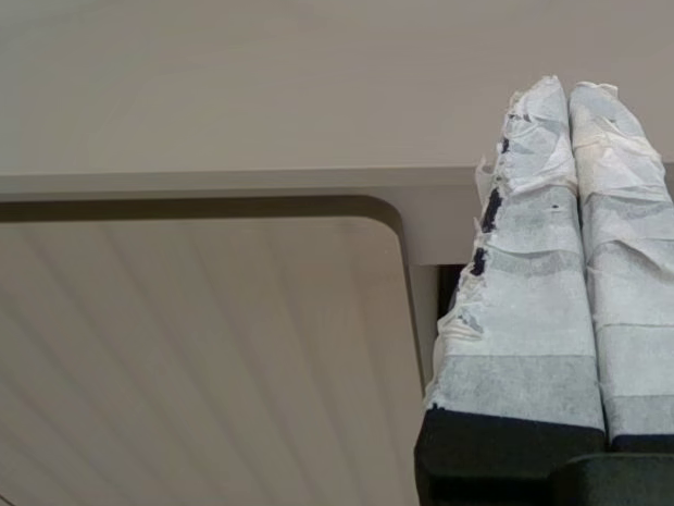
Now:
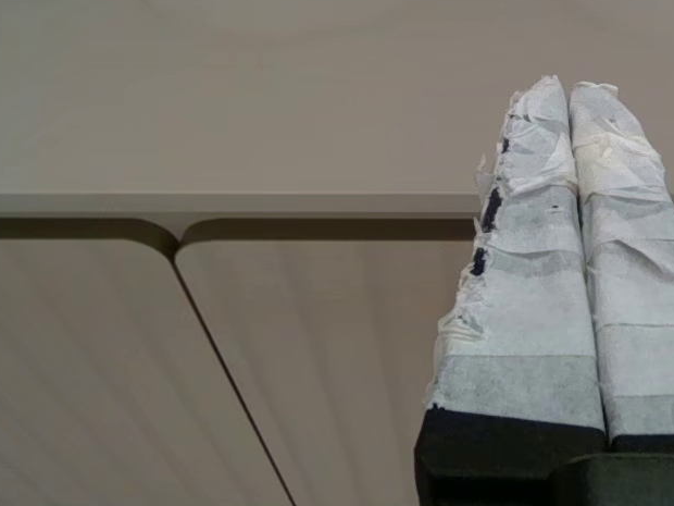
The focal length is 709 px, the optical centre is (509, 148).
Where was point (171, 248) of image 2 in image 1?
out of view
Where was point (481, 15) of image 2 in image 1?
[66, 3]
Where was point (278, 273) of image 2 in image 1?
out of view
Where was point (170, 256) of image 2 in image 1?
out of view
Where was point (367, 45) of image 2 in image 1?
out of view
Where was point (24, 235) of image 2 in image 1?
out of view
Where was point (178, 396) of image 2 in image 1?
out of view
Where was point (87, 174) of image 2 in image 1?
out of view
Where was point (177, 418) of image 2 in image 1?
out of view
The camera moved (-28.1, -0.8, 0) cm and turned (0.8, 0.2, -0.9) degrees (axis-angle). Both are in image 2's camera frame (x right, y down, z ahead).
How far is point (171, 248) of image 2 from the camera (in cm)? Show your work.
Match in image 1: out of view, so can't triangulate
Estimated depth: about 38.5 cm
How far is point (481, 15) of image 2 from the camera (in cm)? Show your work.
Match in image 1: (66, 3)
Lens distortion: small
Without the rotation = (66, 3) rotated by (-0.8, -0.2, 0.9) degrees = (66, 6)
Shift in x = 66 - 481 = -415 px
Pixels from centre = 66 - 509 = -443 px
Depth = (focal length * move right - pixels from centre * move ahead) / shift = (709 * (-28.1) - (-443) * 0) / (-415) = (-19922.9 - 0) / (-415) = -19922.9 / (-415) = 48.0 cm
